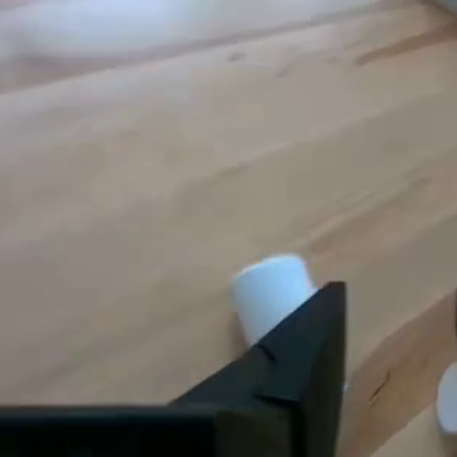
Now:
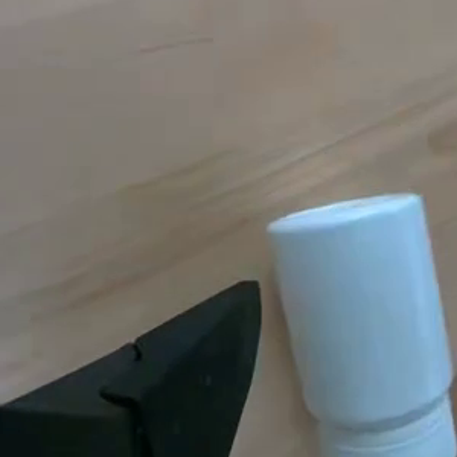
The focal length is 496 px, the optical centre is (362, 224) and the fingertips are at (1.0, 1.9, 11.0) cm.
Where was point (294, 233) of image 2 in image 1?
[243, 275]
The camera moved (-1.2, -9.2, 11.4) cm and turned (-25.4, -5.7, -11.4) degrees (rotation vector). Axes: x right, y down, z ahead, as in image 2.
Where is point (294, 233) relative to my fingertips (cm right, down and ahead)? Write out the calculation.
In image 1: (243, 275)
Lens distortion: small
Corrected for the turn = (243, 275) rotated by (25.4, 5.7, 11.4) degrees = (303, 29)
Parallax in y = 29 − 233 = -204 px
Pixels from centre = 29 − 224 = -195 px
Depth = (focal length × move down − pixels from centre × move ahead) ÷ parallax = (496 × (-9.2) − (-195) × 11.4) ÷ (-204) = (-4563.2 − (-2223)) ÷ (-204) = -2340.2 ÷ (-204) = 11.5 cm
Right of the camera = (x − centre x) × depth ÷ focal length = (294 − 362) × 11.5 ÷ 496 = -1.6 cm
Down from the camera = (y − centre y) × depth ÷ focal length = (233 − 224) × 11.5 ÷ 496 = 0.2 cm
Offset = (right, down, depth) − fingertips = (-1.6, 0.2, 11.5) − (1.0, 1.9, 11.0) = (-2.6, -1.7, 0.5) cm
Between the fingers? maybe
